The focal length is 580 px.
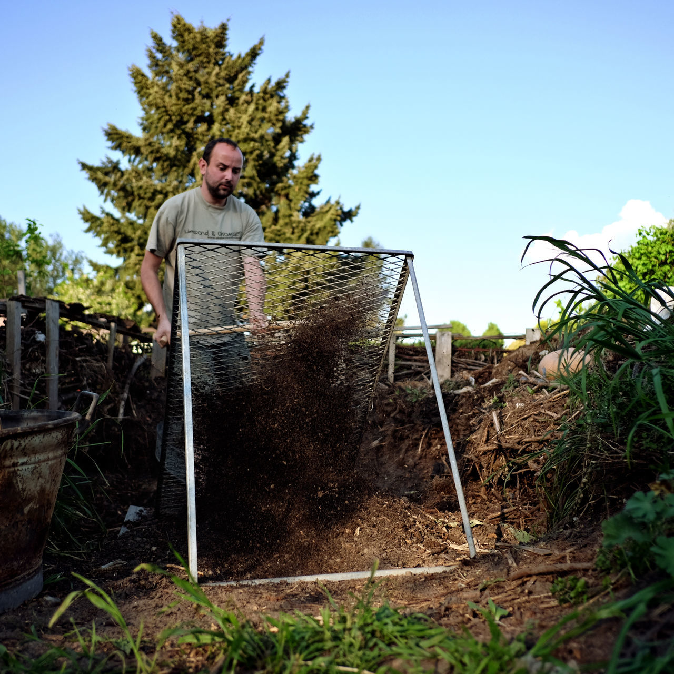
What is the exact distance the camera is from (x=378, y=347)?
3178 mm

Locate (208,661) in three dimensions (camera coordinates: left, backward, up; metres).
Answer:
(0.34, -1.51, -0.85)

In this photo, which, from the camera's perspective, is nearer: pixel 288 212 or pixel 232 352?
pixel 232 352

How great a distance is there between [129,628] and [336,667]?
0.83 m

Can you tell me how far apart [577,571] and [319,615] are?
0.83m

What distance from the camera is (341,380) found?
3043 mm

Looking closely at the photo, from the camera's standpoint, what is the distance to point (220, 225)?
405 centimetres

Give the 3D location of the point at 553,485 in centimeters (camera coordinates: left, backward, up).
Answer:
(-110, -294, -76)

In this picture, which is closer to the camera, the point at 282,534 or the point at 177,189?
the point at 282,534

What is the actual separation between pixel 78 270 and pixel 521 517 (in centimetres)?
2275

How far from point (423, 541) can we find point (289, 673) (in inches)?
68.6

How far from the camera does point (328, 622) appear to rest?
1572mm

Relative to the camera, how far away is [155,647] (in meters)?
1.65

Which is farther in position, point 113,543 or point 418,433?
point 418,433

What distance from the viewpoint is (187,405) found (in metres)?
2.38

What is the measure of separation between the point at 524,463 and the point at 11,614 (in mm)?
2687

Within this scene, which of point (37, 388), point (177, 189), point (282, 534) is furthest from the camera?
point (177, 189)

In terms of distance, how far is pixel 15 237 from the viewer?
66.5ft

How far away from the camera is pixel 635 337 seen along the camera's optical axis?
226 centimetres

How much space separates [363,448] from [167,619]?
3.13m

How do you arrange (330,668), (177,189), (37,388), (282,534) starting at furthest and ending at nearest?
(177,189) → (37,388) → (282,534) → (330,668)

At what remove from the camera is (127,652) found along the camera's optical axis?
1.61m

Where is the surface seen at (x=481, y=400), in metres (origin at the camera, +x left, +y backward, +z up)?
(-1.17, -4.68, -0.51)
